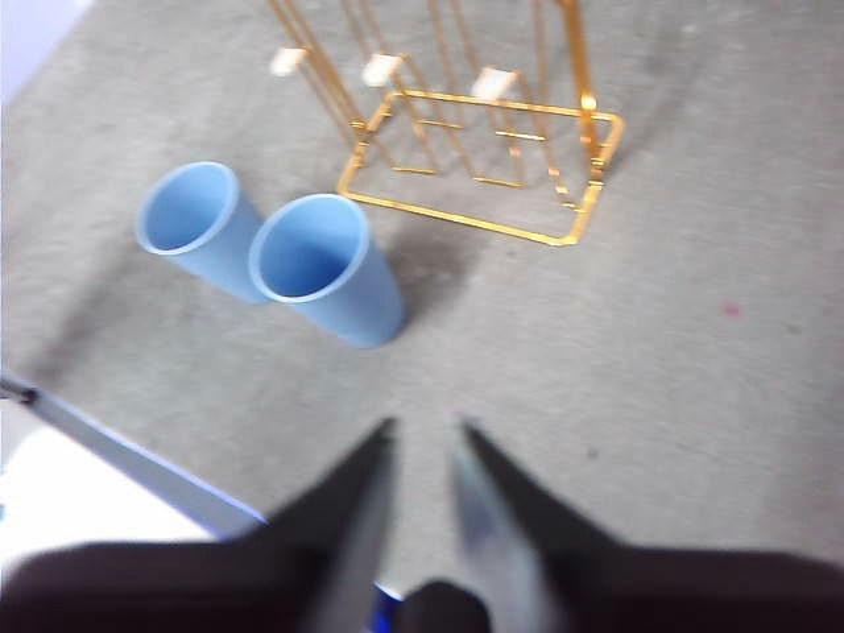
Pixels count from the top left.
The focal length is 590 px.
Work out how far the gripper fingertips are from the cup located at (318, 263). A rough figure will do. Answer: About 34 centimeters
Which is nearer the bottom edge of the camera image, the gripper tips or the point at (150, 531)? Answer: The point at (150, 531)
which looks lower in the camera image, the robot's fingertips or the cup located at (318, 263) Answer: The robot's fingertips
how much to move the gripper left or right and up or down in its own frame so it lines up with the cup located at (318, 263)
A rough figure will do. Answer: 9 centimeters to the left and 5 centimeters down
